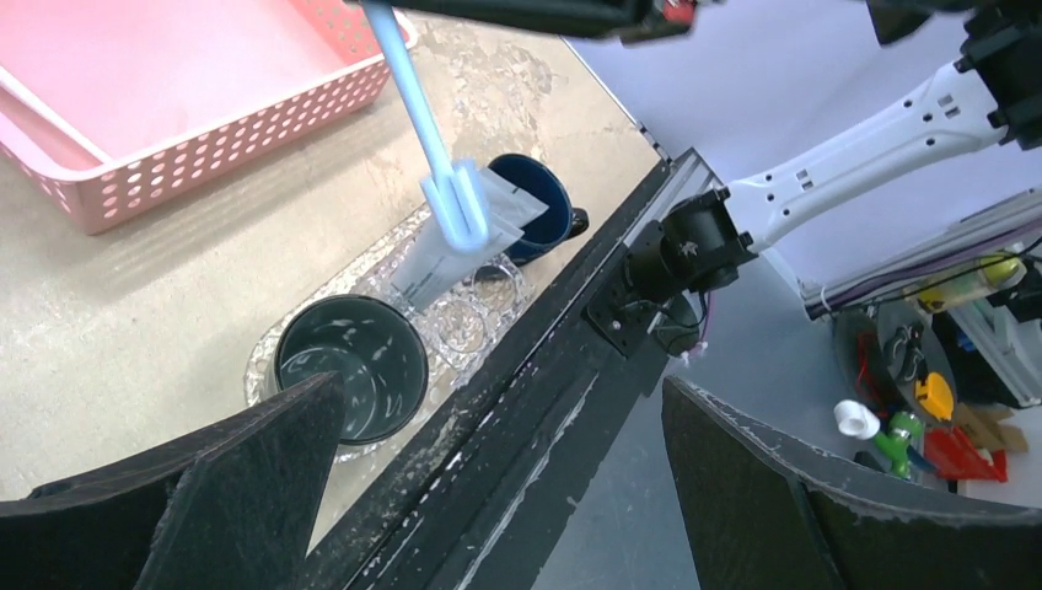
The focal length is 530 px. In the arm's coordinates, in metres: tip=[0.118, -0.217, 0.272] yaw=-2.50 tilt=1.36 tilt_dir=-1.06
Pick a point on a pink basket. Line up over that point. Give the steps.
Pink basket: at (189, 82)
Spot straight below the gripper: (306, 492)
Offset right in the picture ≈ -0.147 m
Offset up in the picture ≈ 0.293 m
Picture right, in the arm's axes = (cos(yaw), sin(yaw)) = (cos(-2.50), sin(-2.50)) = (-0.801, -0.598)
Picture up, in the arm's axes = (-sin(yaw), cos(yaw)) = (0.598, -0.801)
Move = offset right × picture right + offset up × picture up = -0.147 × (-0.801, -0.598) + 0.293 × (0.598, -0.801) = (0.293, -0.147) m
Target = tip + move = (0.118, -0.217) + (0.293, -0.147) = (0.411, -0.364) m
Length of the move = √(0.293² + (-0.147)²) = 0.328 m
Lined up before the move (within 0.02 m)? 0.328 ≥ 0.02, so no
